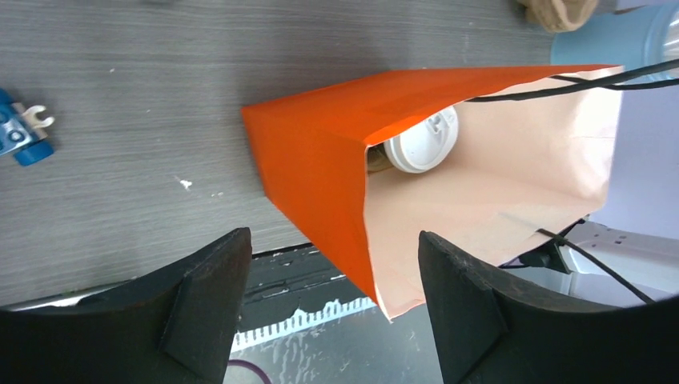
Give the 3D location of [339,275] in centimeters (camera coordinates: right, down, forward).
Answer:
(0.1, 11.9, 50.7)

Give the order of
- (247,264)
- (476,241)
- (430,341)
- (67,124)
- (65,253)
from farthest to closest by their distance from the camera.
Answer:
1. (430,341)
2. (65,253)
3. (67,124)
4. (476,241)
5. (247,264)

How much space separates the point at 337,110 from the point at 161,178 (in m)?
0.229

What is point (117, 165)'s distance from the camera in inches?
13.58

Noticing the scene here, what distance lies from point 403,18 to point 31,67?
0.402 metres

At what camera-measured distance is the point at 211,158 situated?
385mm

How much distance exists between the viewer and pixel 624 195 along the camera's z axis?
2.341 ft

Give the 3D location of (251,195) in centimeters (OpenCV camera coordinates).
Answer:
(-10.5, 0.2, 41.7)

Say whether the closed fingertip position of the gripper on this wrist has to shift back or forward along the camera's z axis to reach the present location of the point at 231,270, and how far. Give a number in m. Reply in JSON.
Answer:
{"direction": "back", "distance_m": 0.026}

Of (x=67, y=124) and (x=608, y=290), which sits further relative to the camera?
(x=608, y=290)

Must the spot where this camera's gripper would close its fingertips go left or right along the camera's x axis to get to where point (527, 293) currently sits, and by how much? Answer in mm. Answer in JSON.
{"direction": "right", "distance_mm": 45}

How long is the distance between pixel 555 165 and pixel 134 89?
0.399 meters

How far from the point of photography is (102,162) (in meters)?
0.338

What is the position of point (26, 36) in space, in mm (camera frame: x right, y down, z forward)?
(-265, -134, 291)

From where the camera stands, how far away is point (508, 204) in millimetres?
308

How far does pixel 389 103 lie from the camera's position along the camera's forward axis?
224mm

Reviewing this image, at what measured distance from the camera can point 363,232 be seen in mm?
186

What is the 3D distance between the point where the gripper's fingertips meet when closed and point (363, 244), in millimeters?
47

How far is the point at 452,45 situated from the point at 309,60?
226mm

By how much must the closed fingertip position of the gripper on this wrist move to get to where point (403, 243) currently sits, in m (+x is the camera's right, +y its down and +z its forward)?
(0.054, 0.022, 0.130)

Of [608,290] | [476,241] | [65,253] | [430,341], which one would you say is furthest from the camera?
[608,290]

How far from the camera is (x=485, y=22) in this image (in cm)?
51.3

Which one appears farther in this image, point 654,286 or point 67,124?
point 654,286

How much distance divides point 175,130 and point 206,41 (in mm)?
97

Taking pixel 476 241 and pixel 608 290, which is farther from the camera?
pixel 608 290

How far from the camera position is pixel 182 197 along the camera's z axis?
0.382 metres

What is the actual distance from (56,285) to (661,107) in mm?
960
